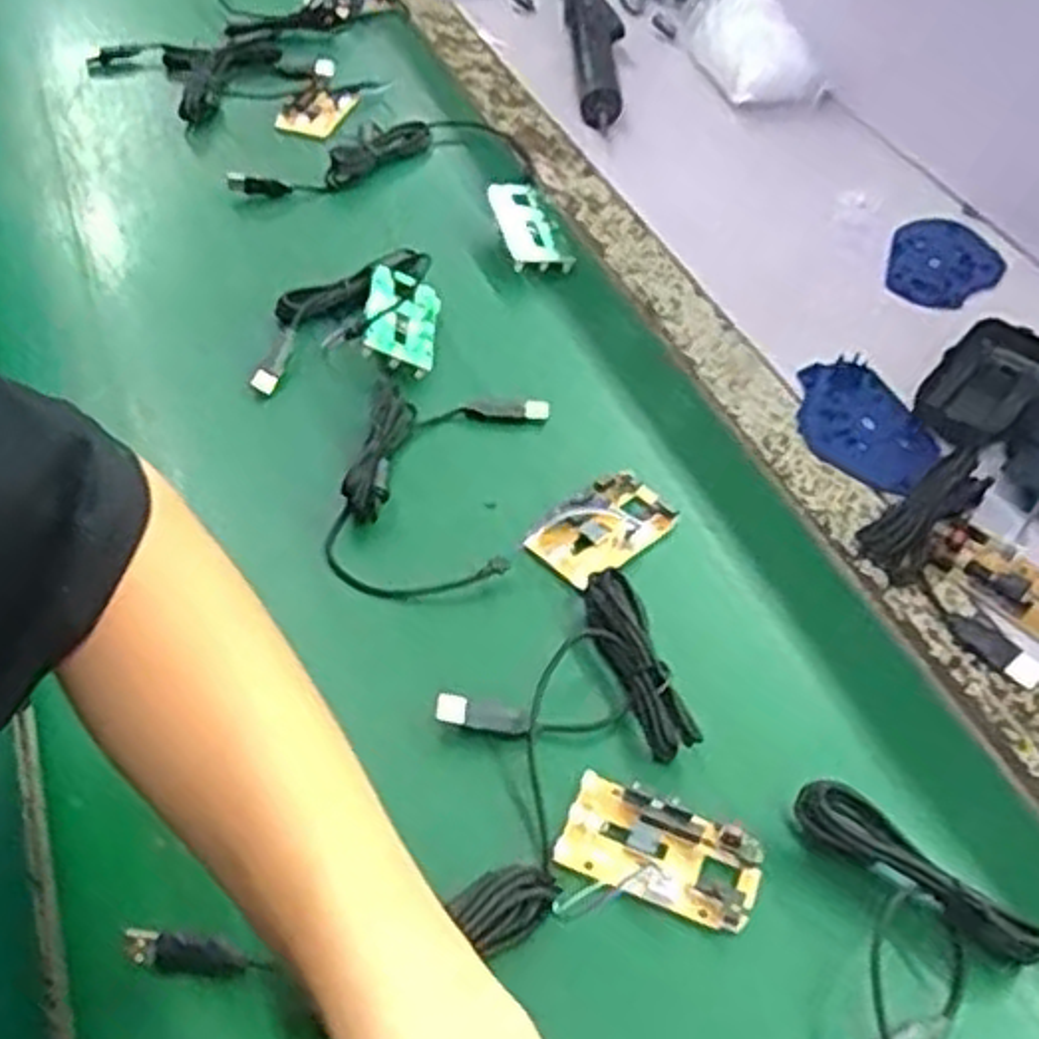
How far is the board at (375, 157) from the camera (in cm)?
81.2
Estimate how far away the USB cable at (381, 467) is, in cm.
58.5
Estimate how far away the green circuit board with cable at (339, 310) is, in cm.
68.4
